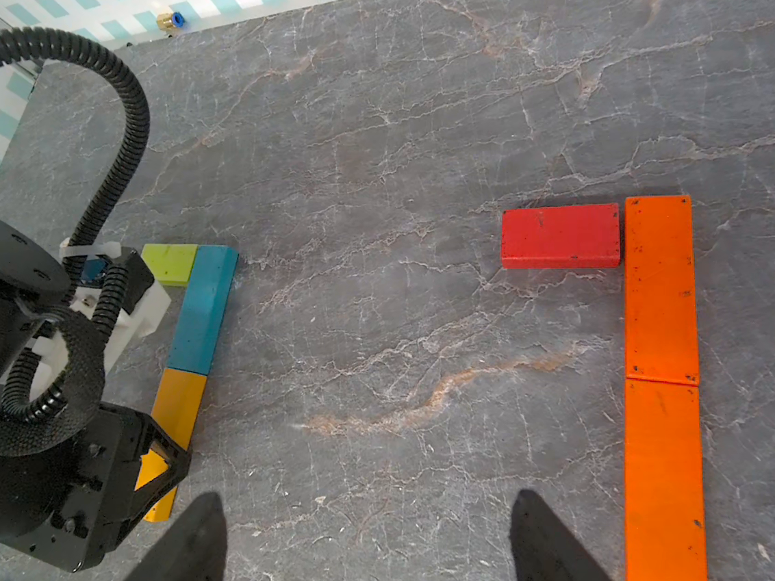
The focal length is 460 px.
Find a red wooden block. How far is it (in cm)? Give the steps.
Position in the image: (569, 235)
Opposite edges: (560, 206), (560, 267)
Size in the image = 267 - 206 = 61 px
Actual size ≈ 3.2 cm
Distance = focal length * actual size / size in the image = 460 * 3.2 / 61 = 24.1 cm
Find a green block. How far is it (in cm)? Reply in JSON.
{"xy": [168, 258], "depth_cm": 37.0}
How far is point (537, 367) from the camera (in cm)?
24.9
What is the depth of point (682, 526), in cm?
19.3
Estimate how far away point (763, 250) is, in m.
0.226
